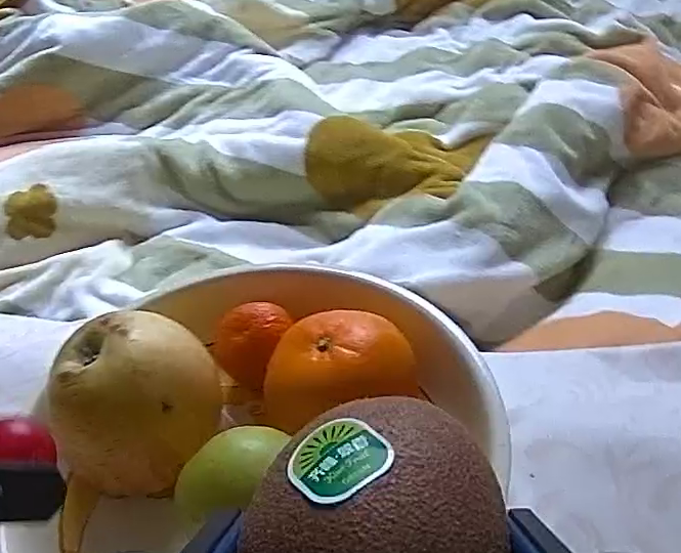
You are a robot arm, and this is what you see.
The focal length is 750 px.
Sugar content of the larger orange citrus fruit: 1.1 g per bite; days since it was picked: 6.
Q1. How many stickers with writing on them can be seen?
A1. One

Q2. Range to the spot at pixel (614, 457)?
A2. Roughly 280 millimetres.

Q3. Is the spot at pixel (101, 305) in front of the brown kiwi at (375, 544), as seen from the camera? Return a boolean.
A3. false

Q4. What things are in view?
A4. There is a kiwi with a label, two orange citrus fruits, a pale yellowish fruit, a green fruit, a white bowl, a striped blanket, part of a shiny red object and parts of a dark gripper.

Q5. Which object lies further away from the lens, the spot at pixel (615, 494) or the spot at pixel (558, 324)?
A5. The spot at pixel (558, 324) is farther.

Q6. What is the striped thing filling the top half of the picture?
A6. A blanket

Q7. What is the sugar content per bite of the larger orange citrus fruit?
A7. The sugar content of the larger orange citrus fruit is 1.1 g per bite.

